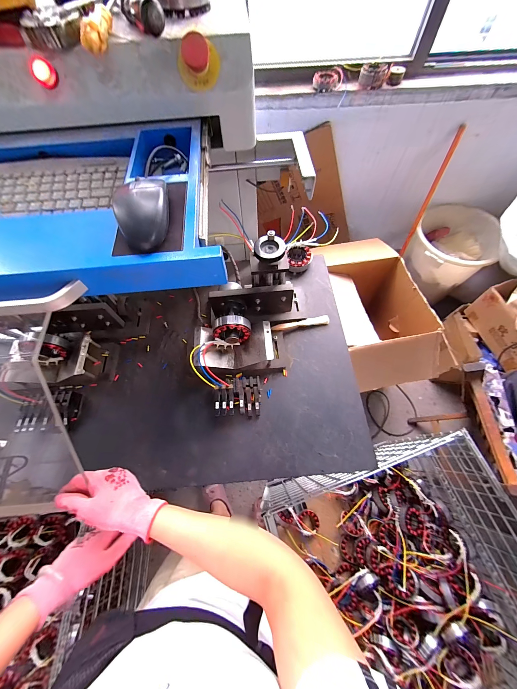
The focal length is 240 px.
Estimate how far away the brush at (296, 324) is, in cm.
63.8
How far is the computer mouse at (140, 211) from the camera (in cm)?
28.1
